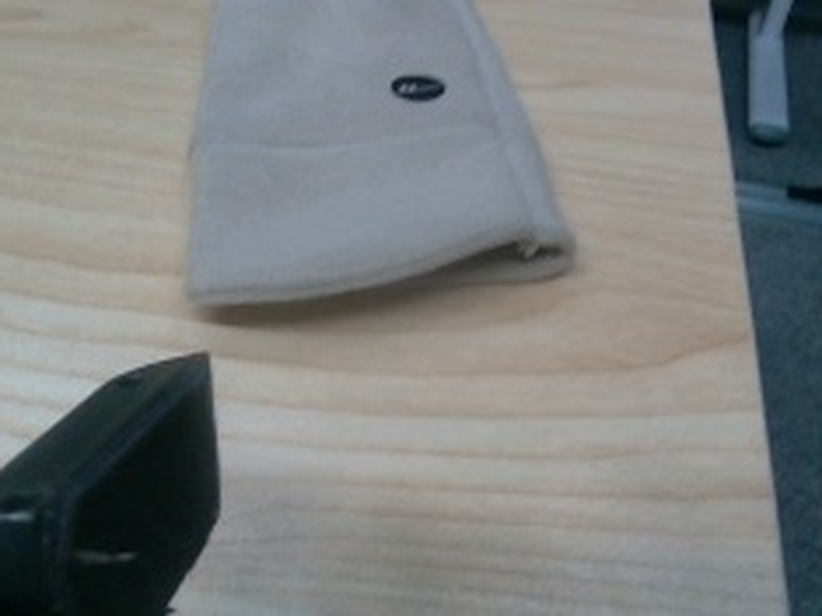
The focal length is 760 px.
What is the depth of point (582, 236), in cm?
18.6
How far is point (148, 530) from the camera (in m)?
0.077
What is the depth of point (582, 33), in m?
0.261
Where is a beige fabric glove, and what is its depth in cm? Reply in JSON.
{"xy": [372, 180], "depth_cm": 17.9}
